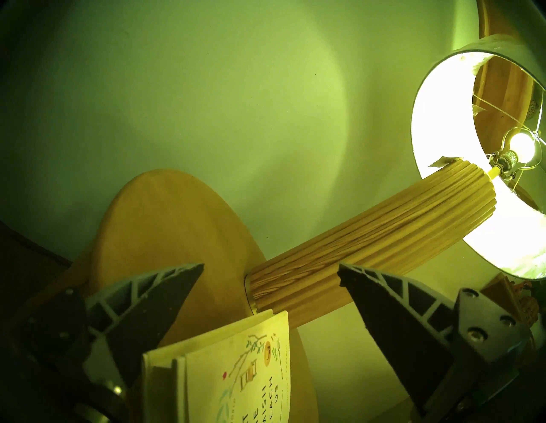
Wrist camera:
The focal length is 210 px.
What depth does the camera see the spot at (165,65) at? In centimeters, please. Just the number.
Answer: 33.3
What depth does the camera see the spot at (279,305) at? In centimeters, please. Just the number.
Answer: 29.7
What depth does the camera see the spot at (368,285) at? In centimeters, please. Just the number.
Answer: 8.4
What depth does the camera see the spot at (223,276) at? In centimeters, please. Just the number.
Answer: 27.9
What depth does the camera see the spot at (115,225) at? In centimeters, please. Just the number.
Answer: 15.1
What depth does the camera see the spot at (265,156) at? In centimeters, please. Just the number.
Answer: 55.8
